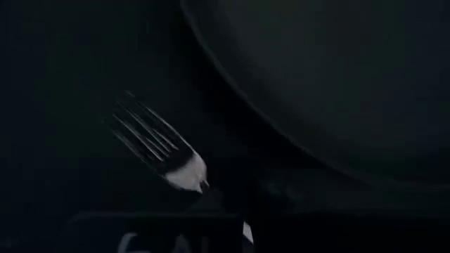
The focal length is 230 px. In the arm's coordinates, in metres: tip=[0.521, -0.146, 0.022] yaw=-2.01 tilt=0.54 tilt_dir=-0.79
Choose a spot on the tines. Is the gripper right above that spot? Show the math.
Tines: pixel (158, 143)
Going straight down, the gripper lands at: (240, 167)
Gap right in the picture ≈ -0.044 m
Gap up in the picture ≈ 0.014 m
Picture right, in the arm's axes = (cos(yaw), sin(yaw)) = (cos(-2.01), sin(-2.01)) = (-0.425, -0.905)
Picture up, in the arm's axes = (-sin(yaw), cos(yaw)) = (0.905, -0.425)
Move = gap right × picture right + gap up × picture up = -0.044 × (-0.425, -0.905) + 0.014 × (0.905, -0.425) = (0.031, 0.034) m
Goal = tip + move = (0.521, -0.146) + (0.031, 0.034) = (0.552, -0.112) m
Distance to move = √(0.031² + 0.034²) = 0.046 m
Lined up (within 0.02 m)? 0.046 ≥ 0.02, so no
